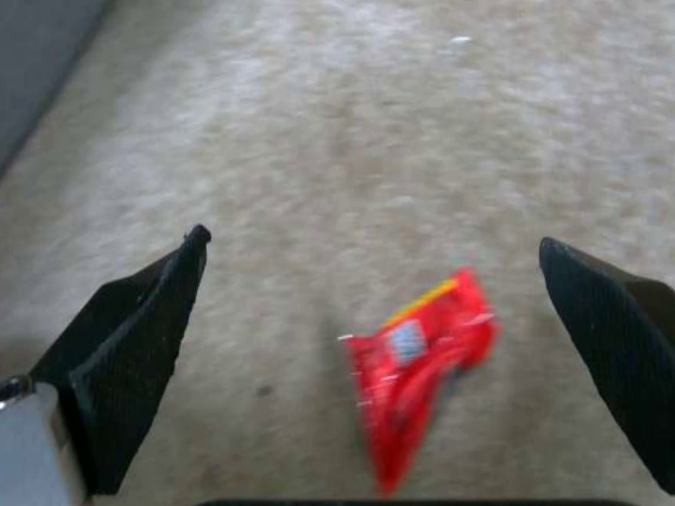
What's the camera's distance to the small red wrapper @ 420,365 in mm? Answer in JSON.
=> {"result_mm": 166}
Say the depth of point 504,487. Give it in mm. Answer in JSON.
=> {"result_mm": 155}
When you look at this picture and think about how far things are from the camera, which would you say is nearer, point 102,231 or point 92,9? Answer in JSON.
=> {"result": "point 102,231"}
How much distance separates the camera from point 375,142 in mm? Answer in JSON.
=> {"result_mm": 225}
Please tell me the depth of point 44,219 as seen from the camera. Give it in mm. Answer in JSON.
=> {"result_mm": 250}
